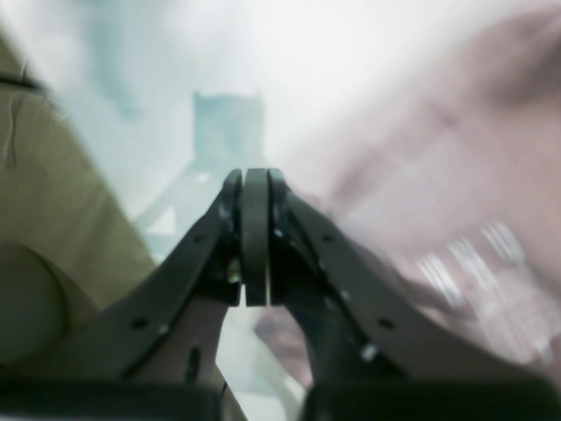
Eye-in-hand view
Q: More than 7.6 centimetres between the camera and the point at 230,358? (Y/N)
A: Y.
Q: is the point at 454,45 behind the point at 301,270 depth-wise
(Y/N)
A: Y.
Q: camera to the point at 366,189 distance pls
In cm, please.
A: 14.5 centimetres.
